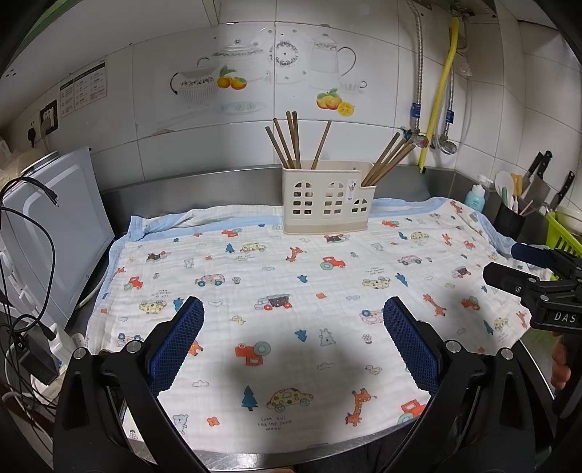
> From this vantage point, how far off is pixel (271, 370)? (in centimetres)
23.3 cm.
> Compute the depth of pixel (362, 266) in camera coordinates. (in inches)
15.4 in.
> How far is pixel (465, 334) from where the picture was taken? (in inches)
9.8 in.
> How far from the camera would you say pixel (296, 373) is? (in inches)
9.1 in.
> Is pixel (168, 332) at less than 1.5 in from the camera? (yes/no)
No.
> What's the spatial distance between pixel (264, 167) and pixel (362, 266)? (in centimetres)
30.8 cm.
